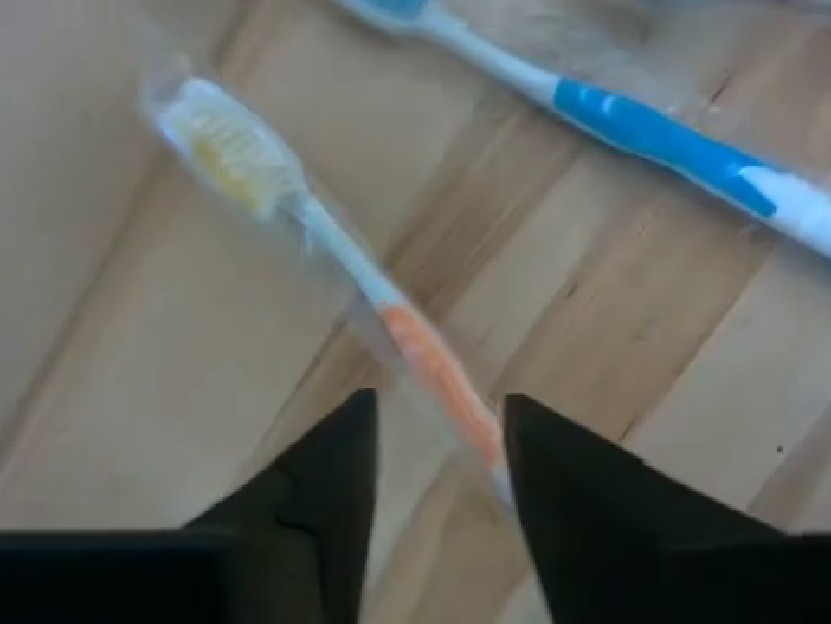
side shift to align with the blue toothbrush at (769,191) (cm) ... right by 7.8
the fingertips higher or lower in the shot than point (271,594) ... higher
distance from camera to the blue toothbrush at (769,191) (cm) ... 12.9
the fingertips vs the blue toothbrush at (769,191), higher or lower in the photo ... lower
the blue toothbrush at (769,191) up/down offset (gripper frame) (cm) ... up by 3.8
